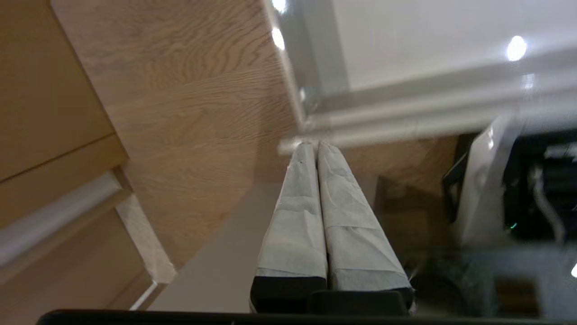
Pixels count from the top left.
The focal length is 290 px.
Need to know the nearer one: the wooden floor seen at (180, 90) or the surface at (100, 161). The wooden floor seen at (180, 90)
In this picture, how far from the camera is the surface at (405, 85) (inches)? 23.7 inches
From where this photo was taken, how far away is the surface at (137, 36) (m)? 1.215 metres
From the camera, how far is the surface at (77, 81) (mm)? 1445 millimetres
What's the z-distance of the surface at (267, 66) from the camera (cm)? 108.3 centimetres
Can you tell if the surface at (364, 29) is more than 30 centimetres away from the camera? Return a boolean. True
